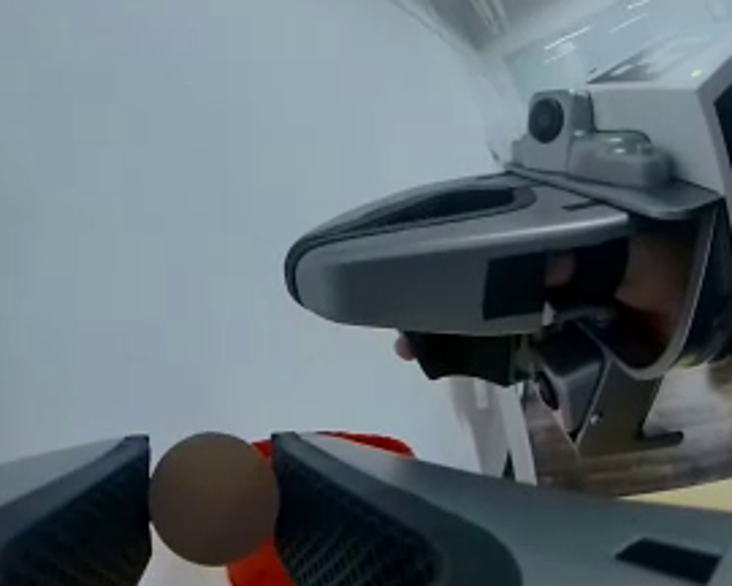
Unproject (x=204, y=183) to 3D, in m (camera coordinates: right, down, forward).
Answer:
(-0.228, -0.160, 0.550)

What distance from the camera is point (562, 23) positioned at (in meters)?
5.412

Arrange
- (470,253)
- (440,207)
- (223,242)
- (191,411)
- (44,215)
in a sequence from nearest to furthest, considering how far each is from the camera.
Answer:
(470,253) < (440,207) < (44,215) < (191,411) < (223,242)

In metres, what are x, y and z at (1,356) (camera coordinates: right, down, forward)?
(-0.319, 0.072, 0.273)

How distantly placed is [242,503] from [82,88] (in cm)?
52.4

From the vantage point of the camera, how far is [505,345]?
192 millimetres

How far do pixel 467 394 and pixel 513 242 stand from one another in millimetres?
1338

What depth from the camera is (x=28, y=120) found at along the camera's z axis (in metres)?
0.314

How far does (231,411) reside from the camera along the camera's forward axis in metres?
0.524

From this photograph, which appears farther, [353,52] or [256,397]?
[353,52]

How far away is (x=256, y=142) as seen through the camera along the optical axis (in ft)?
2.229

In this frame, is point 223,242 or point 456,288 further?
point 223,242

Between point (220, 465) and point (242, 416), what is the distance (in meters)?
0.484

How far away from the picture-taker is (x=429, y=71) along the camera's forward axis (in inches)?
82.71

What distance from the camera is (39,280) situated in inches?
12.42

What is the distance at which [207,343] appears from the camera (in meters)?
0.505

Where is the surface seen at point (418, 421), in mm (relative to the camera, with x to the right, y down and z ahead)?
(135, 308, 1034)

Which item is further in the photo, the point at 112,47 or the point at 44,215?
the point at 112,47

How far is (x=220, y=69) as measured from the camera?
633 mm

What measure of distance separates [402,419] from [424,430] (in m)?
0.126

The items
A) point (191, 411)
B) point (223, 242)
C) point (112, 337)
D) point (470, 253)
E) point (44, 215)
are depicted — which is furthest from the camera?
point (223, 242)

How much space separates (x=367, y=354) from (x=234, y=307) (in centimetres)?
37.2

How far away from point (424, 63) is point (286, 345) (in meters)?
1.972
